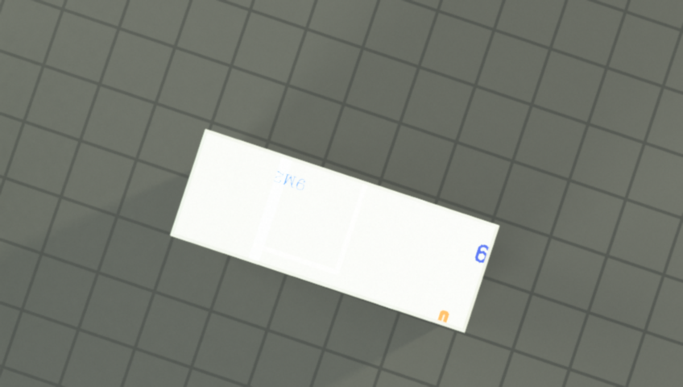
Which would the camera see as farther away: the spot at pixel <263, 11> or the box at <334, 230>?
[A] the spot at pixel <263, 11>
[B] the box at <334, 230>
A
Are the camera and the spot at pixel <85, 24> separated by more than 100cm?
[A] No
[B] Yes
A
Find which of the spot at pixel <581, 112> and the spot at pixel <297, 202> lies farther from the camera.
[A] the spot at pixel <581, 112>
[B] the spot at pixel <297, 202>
A
